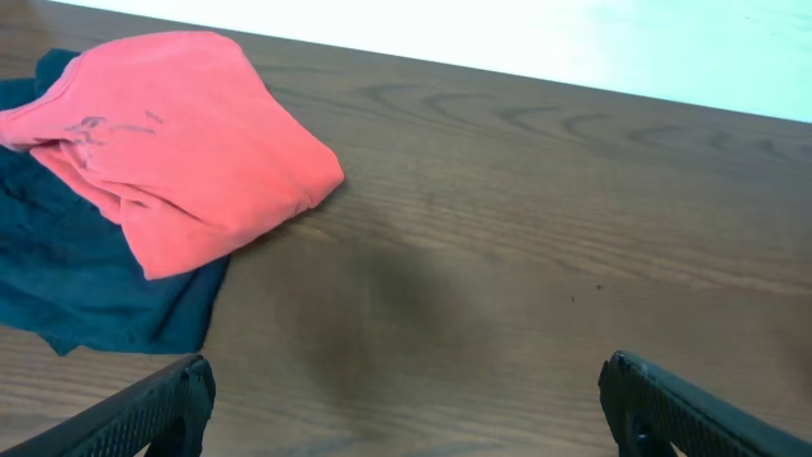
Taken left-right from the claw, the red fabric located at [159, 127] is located 212 millimetres to the left.
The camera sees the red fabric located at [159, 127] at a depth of 347 millimetres.
